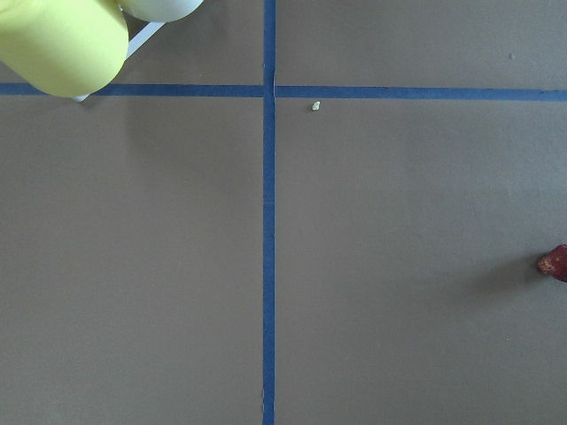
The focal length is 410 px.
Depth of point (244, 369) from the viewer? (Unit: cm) Maybe 34.4 cm.
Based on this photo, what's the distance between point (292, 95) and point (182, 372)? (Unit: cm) I get 24.8 cm.
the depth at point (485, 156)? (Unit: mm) Point (485, 156) sits about 349 mm away.
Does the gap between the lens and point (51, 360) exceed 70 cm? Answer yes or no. no
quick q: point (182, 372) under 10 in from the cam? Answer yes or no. no
